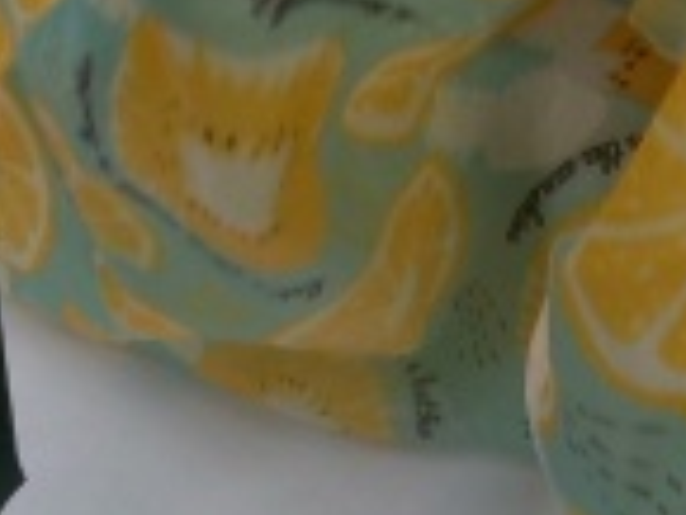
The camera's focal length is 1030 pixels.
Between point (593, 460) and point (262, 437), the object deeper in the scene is point (262, 437).
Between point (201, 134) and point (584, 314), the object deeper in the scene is point (201, 134).
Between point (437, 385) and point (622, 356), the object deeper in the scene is point (437, 385).
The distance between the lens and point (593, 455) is 96 mm.
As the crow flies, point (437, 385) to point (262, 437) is 51 mm.
